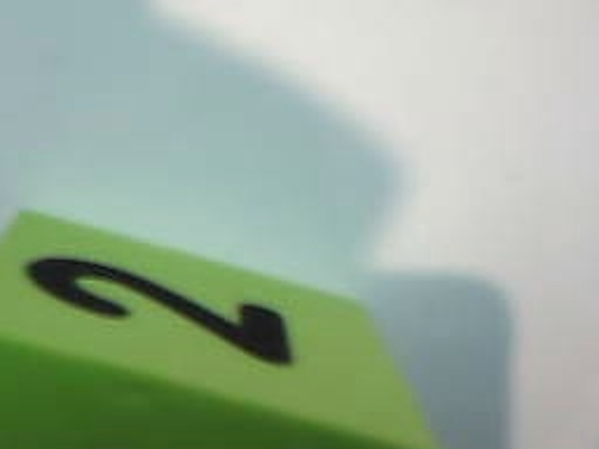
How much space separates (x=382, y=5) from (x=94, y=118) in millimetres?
42

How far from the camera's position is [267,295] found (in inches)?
5.51

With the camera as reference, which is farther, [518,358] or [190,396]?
[518,358]

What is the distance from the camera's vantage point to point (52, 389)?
0.099 meters

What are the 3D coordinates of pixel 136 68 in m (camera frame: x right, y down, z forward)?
(-0.022, -0.021, 0.141)

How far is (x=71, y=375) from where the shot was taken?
0.099 m

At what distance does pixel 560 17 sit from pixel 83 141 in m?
0.066

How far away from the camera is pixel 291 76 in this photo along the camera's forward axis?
0.471ft

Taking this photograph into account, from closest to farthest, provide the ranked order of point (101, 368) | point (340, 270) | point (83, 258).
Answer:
point (101, 368) < point (83, 258) < point (340, 270)

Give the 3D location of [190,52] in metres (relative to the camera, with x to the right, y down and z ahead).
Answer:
(-0.015, -0.023, 0.141)

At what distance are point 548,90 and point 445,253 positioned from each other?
0.026 m

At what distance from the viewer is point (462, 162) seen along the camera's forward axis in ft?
0.489

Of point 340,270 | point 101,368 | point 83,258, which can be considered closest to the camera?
point 101,368

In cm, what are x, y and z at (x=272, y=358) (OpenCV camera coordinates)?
(-0.3, 1.5, 11.6)

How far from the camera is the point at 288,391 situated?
0.108 meters

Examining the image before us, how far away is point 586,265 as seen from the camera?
0.154m

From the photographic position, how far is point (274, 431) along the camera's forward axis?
4.02 inches

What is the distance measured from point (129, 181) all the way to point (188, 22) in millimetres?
23

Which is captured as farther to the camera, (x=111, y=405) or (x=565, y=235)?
(x=565, y=235)

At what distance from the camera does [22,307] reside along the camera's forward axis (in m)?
0.106

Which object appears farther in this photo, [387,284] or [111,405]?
[387,284]

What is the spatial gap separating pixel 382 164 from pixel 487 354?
3.2cm

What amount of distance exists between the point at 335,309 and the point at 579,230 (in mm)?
36
